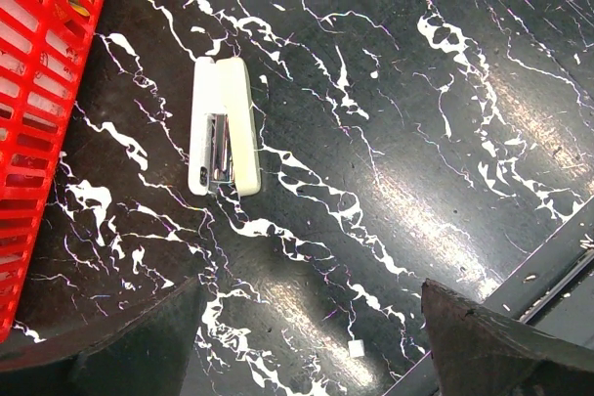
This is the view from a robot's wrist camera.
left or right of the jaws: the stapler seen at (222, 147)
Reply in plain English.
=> Going by the photo, left.
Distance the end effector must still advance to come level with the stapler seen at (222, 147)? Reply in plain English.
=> About 15.9 centimetres, forward only.
